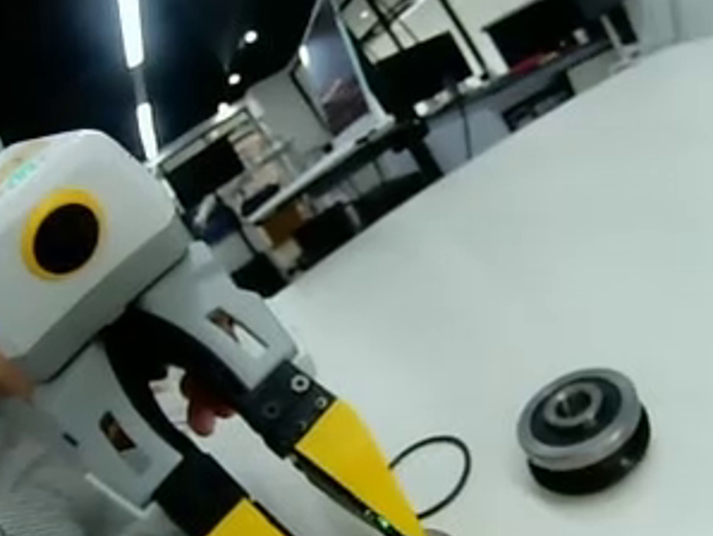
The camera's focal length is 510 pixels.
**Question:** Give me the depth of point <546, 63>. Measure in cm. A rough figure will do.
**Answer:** 192

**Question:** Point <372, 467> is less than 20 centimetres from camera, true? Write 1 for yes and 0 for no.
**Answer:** 1

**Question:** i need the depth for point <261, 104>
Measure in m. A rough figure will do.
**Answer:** 4.22

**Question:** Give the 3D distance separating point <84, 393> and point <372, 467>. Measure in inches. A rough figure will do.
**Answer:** 4

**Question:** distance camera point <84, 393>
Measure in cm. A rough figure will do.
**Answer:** 15

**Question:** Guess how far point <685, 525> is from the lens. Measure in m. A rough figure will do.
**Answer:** 0.10

